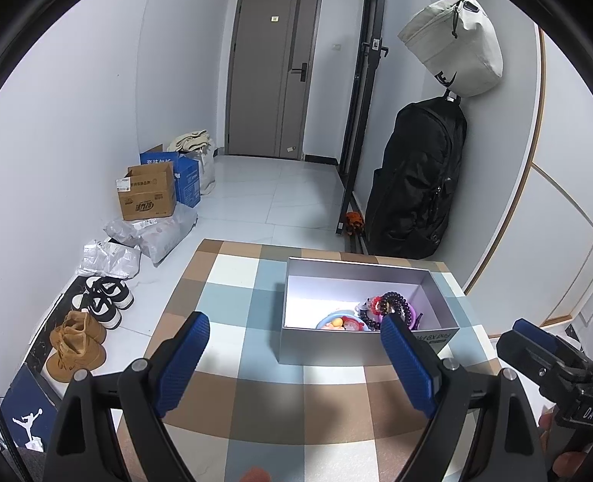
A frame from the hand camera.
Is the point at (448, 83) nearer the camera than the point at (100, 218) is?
yes

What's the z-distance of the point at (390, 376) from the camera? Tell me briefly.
Depth: 20.2 centimeters.

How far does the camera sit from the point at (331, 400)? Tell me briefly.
17.9 centimeters from the camera.

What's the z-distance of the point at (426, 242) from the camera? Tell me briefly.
Somewhere near 49.2 centimeters.

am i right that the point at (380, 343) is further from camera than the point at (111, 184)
no

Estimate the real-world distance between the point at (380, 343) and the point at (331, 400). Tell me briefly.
It comes to 7.1 centimeters.

